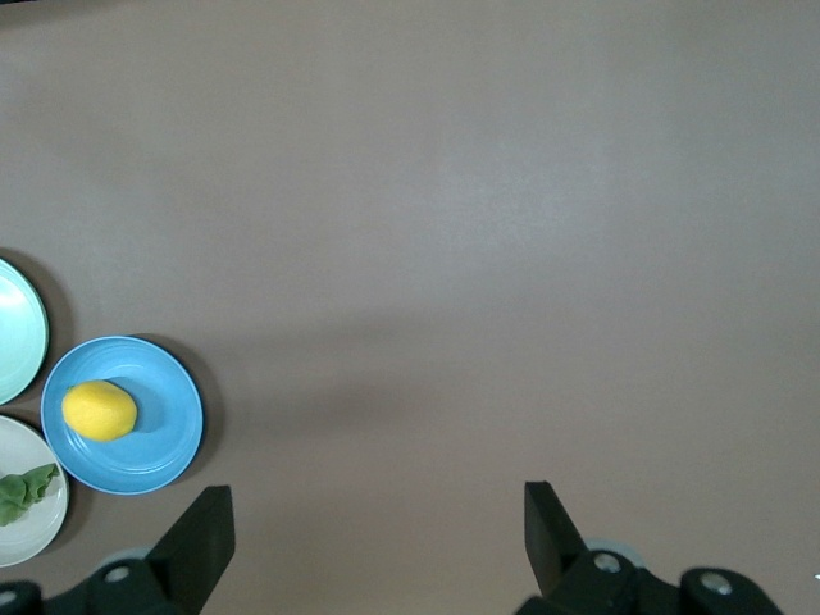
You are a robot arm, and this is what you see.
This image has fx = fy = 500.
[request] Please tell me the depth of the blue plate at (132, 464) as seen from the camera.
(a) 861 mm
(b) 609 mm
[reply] b
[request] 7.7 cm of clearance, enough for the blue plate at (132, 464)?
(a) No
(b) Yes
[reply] a
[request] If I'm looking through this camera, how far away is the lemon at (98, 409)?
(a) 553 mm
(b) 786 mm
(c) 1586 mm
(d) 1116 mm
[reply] a
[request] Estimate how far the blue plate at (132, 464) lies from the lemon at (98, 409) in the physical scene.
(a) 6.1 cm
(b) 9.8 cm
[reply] b
